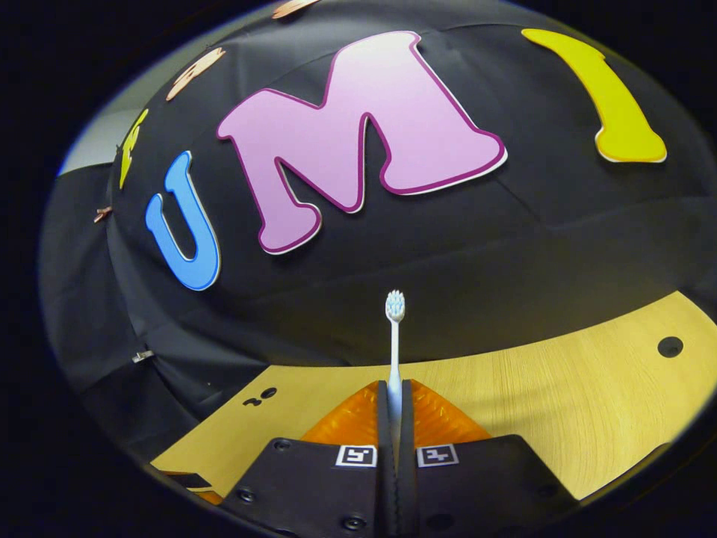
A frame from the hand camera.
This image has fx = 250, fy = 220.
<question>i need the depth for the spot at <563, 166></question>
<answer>About 18.0cm.</answer>
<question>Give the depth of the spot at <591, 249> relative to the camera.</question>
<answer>It's about 20.8cm away.</answer>
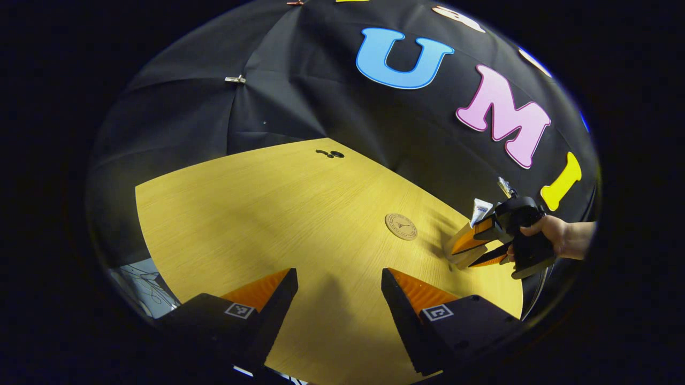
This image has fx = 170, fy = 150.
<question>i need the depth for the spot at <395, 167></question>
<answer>About 66.0cm.</answer>
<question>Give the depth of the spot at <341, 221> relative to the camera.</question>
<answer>It's about 32.1cm away.</answer>
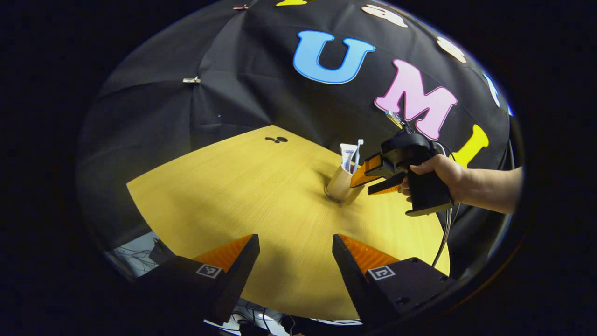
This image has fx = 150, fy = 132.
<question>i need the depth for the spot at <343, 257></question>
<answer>About 10.7cm.</answer>
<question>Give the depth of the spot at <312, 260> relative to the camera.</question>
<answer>It's about 24.0cm away.</answer>
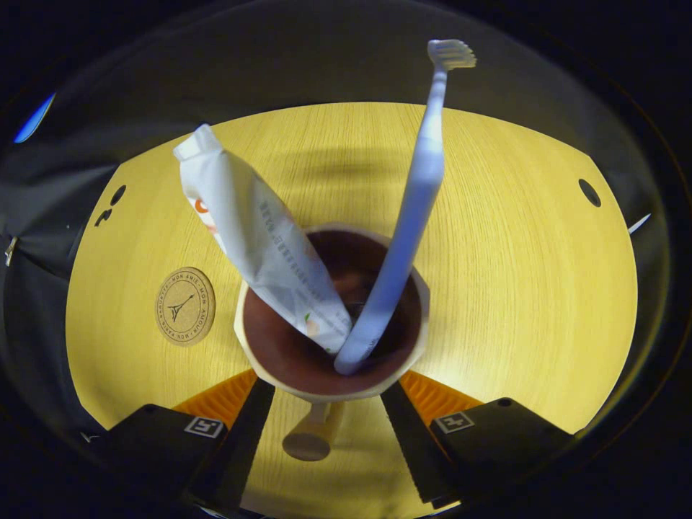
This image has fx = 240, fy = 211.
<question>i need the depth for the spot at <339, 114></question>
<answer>About 26.5cm.</answer>
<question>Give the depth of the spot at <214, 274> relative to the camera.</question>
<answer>It's about 20.3cm away.</answer>
